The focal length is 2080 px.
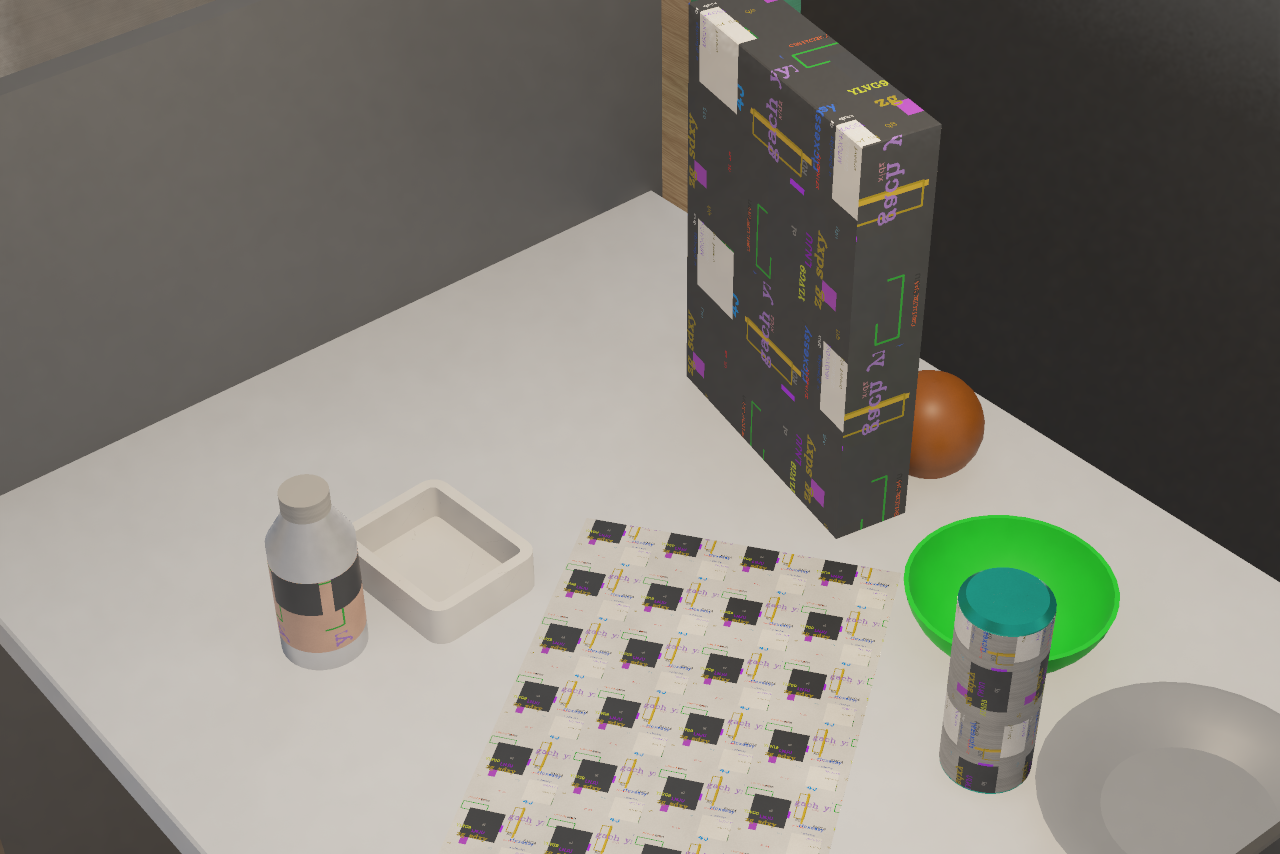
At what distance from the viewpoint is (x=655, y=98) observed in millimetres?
1637

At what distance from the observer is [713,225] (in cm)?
137.4

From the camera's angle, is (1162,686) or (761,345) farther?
(761,345)

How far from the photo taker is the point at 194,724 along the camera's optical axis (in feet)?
4.05

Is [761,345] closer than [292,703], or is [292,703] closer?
[292,703]

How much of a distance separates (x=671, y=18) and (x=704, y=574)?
6.504ft

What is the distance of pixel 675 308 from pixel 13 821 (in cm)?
62.7

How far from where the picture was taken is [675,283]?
158.4 cm

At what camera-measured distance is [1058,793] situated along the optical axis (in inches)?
45.93

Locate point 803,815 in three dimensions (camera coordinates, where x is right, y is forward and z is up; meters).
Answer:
(0.092, 1.175, -0.220)

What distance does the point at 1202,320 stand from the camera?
5.014 feet

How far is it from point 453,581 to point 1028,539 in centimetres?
36.5

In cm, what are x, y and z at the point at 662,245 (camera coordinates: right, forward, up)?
(1.8, 162.4, 14.2)

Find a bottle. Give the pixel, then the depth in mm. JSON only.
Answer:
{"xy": [315, 577], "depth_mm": 1220}

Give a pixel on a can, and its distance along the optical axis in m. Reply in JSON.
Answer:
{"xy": [996, 679], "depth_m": 1.124}

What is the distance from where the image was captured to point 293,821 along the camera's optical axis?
1.18 meters

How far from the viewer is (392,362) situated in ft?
4.95

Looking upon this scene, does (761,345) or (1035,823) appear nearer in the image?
(1035,823)

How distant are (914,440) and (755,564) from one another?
0.438 feet
